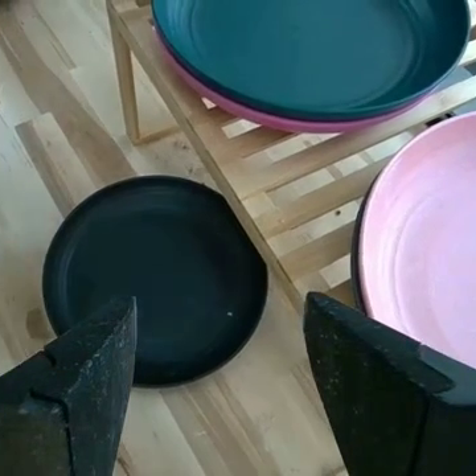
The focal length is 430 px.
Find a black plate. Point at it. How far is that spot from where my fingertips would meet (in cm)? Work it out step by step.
Where the fingertips would meet: at (223, 312), depth ≈ 10.9 cm
Black plate: at (154, 277), depth ≈ 40.2 cm
Forward = object depth − fingertip depth = 40.2 − 10.9 = 29.3 cm
Right of the fingertips ≈ -3.6 cm
Down from the fingertips ≈ 1.7 cm
Total distance = √(forward² + right² + down²) = √(29.3² + (-3.6)² + 1.7²) = 29.6 cm
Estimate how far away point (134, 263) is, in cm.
40.6
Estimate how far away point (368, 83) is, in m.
0.256
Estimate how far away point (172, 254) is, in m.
0.412
